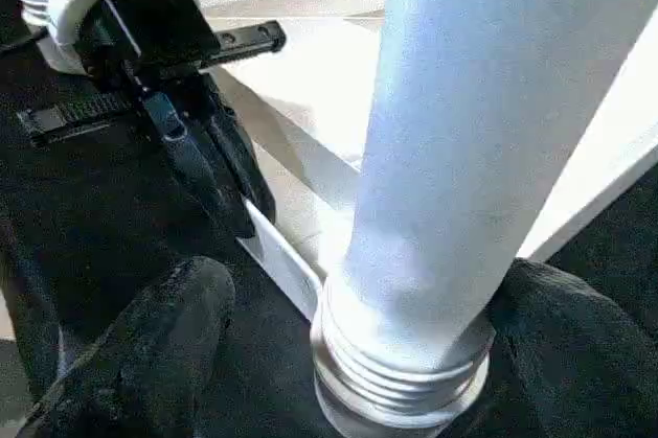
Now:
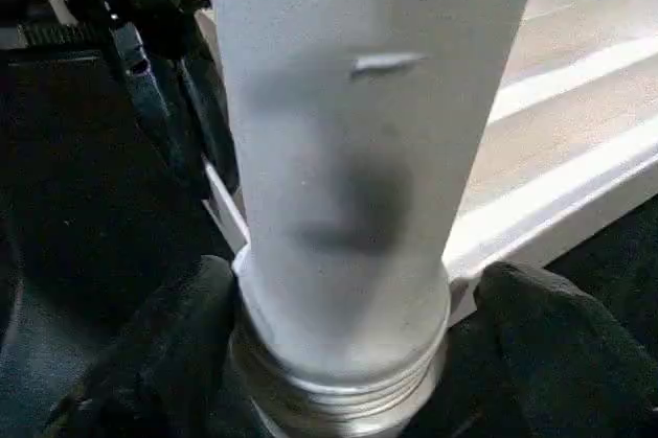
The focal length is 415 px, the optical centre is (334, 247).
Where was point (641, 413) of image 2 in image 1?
on the gripper
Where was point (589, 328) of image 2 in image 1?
on the gripper
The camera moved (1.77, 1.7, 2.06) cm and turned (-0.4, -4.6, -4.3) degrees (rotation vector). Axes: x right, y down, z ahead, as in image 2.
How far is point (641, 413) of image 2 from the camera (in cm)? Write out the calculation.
In image 1: it moves with the camera, so can't triangulate
Depth ≈ 5.9 cm
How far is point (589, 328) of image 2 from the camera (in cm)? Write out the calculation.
In image 1: it moves with the camera, so can't triangulate
Depth ≈ 7.1 cm
